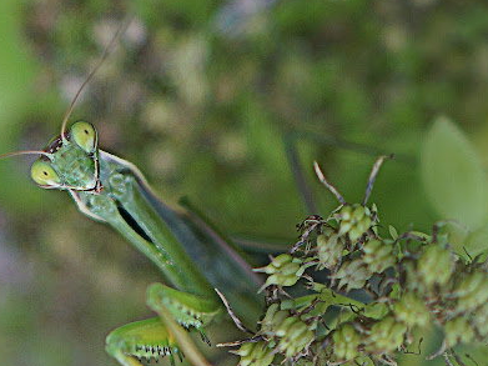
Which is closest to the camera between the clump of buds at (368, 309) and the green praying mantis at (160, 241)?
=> clump of buds
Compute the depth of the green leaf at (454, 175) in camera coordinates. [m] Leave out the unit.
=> 0.092
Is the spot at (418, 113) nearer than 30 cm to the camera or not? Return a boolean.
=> True
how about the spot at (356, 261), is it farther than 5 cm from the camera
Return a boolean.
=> True
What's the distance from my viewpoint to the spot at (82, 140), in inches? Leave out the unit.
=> 3.8
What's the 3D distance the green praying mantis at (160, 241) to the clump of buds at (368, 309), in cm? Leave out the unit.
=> 2.7
